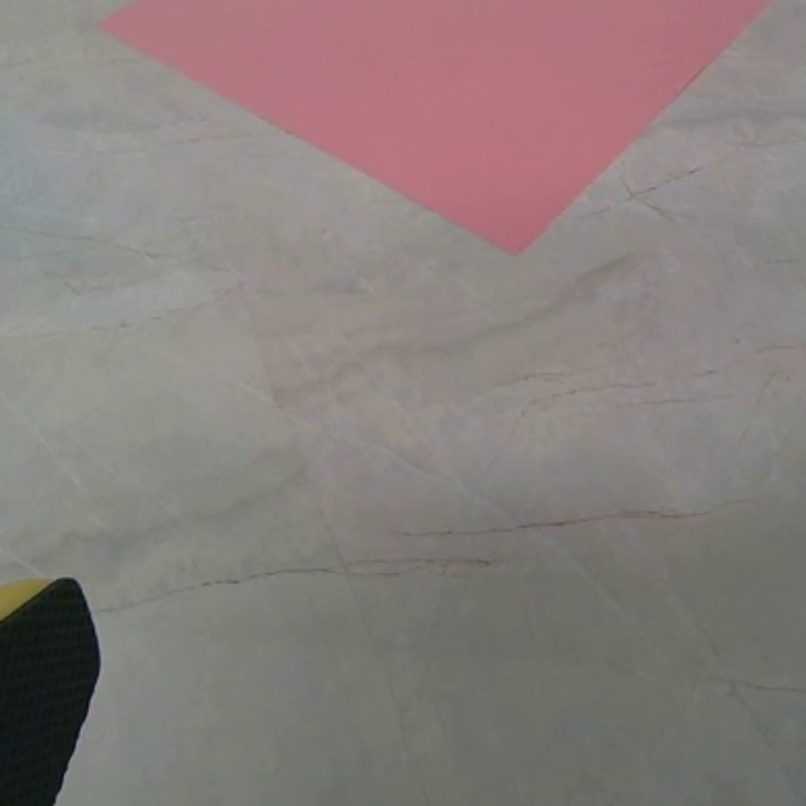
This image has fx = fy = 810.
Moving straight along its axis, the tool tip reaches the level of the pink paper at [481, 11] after 0.23 m.
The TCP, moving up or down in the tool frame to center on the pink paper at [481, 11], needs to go 0.04 m up.
